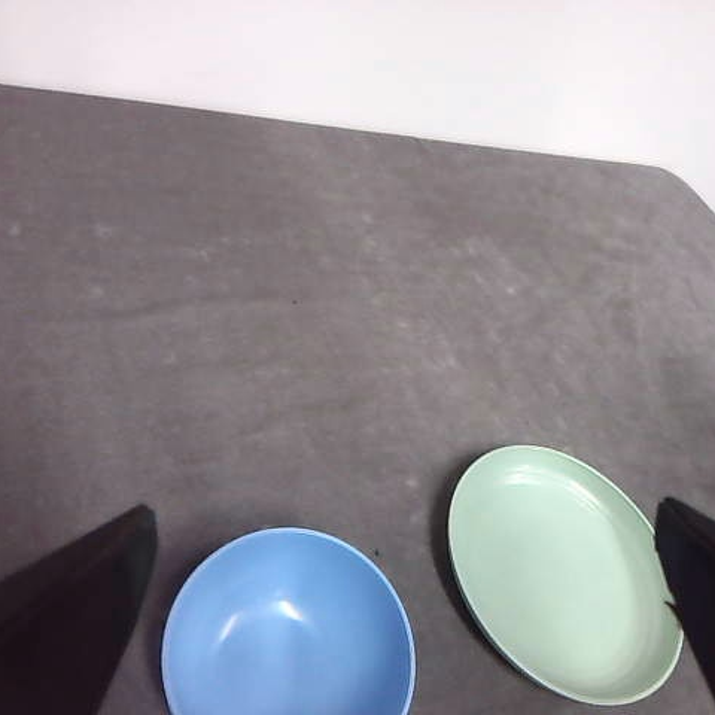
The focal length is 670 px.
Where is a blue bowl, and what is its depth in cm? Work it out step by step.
Position in the image: (288, 626)
Edges: (167, 621), (408, 621)
Size in pixels = 408 - 167 = 241 px
Actual size: about 13.4 cm
Distance = focal length * actual size / size in pixels = 670 * 13.4 / 241 = 37.3 cm
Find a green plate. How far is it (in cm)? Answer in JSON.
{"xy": [565, 572], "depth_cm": 52.2}
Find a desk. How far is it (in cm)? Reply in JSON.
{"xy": [294, 298], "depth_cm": 61.2}
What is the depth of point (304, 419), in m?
0.527
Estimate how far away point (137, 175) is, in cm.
63.6
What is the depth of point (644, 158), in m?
1.130
